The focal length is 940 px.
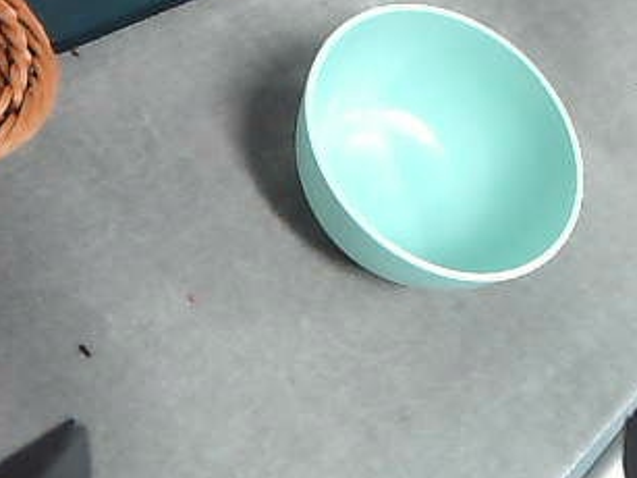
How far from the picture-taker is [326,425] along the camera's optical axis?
0.355 m

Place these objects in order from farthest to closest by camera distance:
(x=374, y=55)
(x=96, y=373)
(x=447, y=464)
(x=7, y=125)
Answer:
1. (x=374, y=55)
2. (x=447, y=464)
3. (x=96, y=373)
4. (x=7, y=125)

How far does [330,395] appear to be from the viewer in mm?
360

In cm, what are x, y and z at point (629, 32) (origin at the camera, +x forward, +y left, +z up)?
(50.7, -17.0, 11.3)

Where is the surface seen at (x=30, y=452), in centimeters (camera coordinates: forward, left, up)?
(11.2, 3.3, -2.5)

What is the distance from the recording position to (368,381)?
36.8 cm

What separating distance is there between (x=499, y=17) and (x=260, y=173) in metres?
0.168

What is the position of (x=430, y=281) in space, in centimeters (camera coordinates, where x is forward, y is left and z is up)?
(34.0, -4.1, -1.5)

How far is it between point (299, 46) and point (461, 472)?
0.643 ft

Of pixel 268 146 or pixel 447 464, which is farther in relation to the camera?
pixel 268 146

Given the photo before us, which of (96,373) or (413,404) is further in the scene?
(413,404)

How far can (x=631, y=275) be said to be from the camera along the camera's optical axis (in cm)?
43.9

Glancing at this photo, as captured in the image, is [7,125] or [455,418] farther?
[455,418]

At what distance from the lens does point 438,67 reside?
404mm

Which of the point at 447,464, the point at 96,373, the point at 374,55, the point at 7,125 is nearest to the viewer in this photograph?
the point at 7,125

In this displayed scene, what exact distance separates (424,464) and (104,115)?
18.4 cm

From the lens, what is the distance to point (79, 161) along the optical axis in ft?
1.183

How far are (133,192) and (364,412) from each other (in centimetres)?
12.2

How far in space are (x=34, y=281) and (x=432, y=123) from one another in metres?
0.185

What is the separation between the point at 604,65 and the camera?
490mm

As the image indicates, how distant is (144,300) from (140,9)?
12.3 centimetres

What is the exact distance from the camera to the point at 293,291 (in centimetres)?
37.2

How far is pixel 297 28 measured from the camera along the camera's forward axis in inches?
16.74
